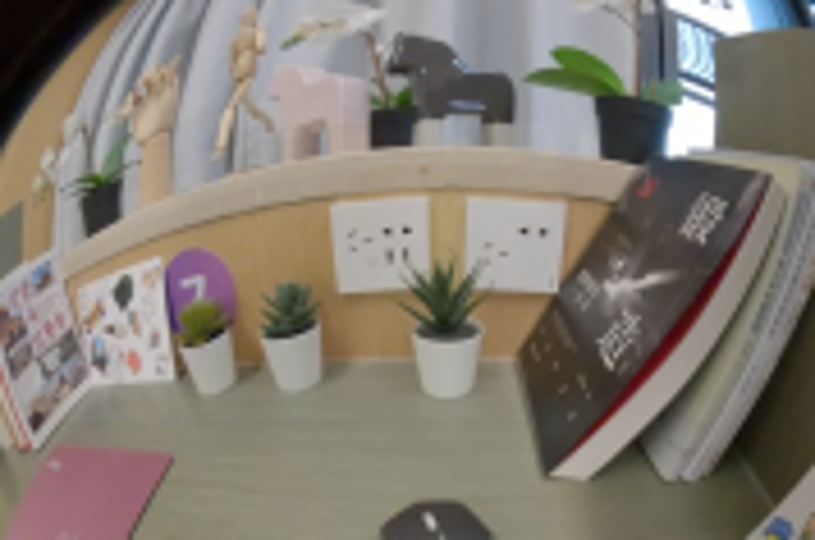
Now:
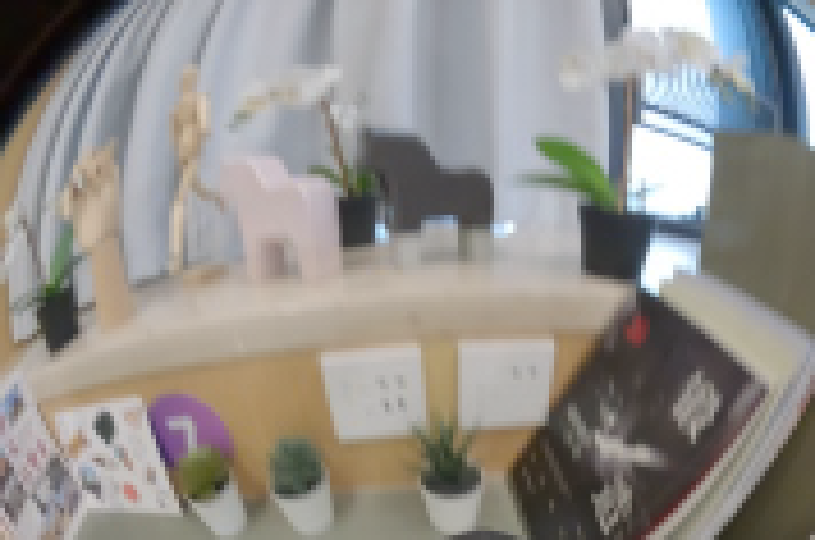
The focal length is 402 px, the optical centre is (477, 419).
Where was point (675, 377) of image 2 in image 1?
[682, 207]
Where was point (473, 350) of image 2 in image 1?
[481, 202]
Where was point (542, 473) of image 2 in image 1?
[549, 341]
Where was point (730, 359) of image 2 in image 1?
[733, 169]
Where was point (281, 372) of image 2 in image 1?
[293, 222]
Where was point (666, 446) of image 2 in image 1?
[675, 263]
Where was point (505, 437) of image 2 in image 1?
[513, 306]
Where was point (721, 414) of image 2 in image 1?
[729, 210]
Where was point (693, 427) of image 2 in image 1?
[702, 233]
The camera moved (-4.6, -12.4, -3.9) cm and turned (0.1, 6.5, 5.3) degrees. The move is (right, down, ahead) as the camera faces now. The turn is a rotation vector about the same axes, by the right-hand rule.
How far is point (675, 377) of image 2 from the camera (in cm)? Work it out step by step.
Match in image 1: (682, 207)
Lens distortion: too large to triangulate
Estimated depth ≈ 26.8 cm
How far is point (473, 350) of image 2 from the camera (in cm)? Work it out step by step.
Match in image 1: (481, 202)
Lens distortion: too large to triangulate
Estimated depth ≈ 35.0 cm
